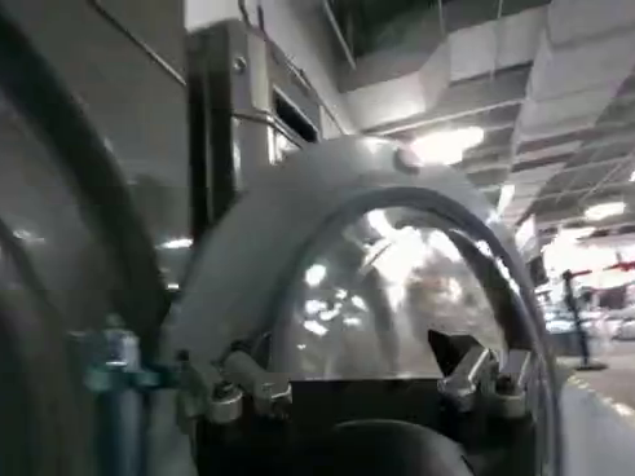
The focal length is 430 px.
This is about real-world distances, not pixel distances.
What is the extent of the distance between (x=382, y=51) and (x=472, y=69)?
125.0 cm

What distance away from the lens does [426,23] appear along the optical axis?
4.65 m

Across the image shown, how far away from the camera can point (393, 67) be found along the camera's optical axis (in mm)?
4725

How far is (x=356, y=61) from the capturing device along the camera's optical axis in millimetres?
4909

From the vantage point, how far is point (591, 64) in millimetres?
4505

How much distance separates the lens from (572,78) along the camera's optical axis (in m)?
4.74

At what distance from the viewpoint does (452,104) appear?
5616mm

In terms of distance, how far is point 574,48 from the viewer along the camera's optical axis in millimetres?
4337

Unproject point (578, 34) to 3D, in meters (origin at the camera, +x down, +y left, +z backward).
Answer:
(-2.044, -2.625, -4.158)

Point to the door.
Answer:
(398,298)

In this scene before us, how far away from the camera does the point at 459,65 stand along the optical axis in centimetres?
515.8

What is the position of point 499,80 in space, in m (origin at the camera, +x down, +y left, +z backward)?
(-2.024, -2.354, -5.396)
